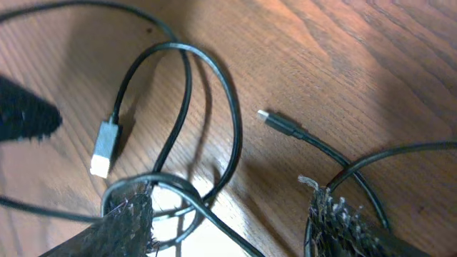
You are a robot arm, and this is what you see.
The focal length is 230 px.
1. How much does the wrist need to advance for the fingertips to be even with the small slim plug at pixel x=275, y=123?
Around 6.5 centimetres.
2. Am I supposed to move up or down in my camera frame to point at the small slim plug at pixel x=275, y=123?
Up.
3. The small slim plug at pixel x=275, y=123 sits on which side of the fingers, left or right?
Right.
